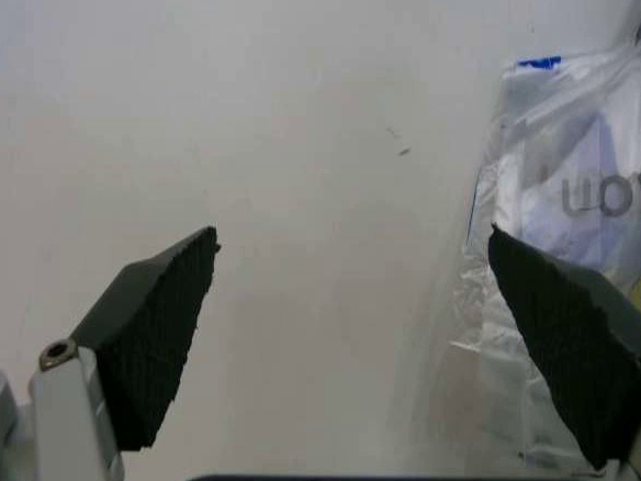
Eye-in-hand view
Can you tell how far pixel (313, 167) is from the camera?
36.1 cm
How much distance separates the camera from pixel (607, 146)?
33.7 cm
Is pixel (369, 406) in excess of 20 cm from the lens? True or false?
true
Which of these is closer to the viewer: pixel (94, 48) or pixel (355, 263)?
pixel (94, 48)
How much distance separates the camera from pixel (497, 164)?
36.7 cm
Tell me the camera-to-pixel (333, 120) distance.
35.0 cm
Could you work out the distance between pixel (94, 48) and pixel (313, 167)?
21.2 cm
